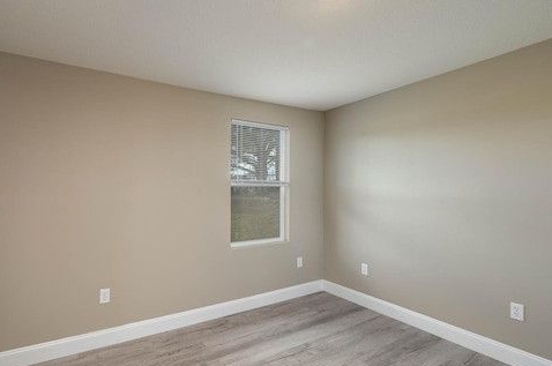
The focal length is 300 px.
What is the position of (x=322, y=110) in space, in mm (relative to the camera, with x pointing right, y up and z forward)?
(580, 952, 4043)

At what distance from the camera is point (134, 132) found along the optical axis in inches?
102

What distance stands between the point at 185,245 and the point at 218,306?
2.53 feet

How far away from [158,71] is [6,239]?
70.2 inches

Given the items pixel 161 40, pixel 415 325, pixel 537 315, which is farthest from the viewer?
pixel 415 325

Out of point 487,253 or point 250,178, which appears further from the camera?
point 250,178

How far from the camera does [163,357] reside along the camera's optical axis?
90.0 inches

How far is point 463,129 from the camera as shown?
2802 millimetres

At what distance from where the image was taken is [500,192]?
2.57 meters

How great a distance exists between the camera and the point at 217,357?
2.34m

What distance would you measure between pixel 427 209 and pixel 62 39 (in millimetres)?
3339

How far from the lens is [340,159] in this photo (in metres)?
3.89

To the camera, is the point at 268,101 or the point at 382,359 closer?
the point at 382,359

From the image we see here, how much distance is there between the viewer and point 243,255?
10.9 ft

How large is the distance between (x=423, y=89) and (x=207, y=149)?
86.6 inches

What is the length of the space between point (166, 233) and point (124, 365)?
1.12 m

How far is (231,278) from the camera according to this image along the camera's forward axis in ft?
10.5

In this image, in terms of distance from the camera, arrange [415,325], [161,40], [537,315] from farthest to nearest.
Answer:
[415,325] > [537,315] > [161,40]

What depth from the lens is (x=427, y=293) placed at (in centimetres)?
298

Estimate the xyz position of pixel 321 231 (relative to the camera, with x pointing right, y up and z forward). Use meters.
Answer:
(0.58, -0.66, 4.07)

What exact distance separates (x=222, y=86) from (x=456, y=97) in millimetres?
2131

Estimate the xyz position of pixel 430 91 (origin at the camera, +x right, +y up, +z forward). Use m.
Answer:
(1.43, 0.86, 3.04)
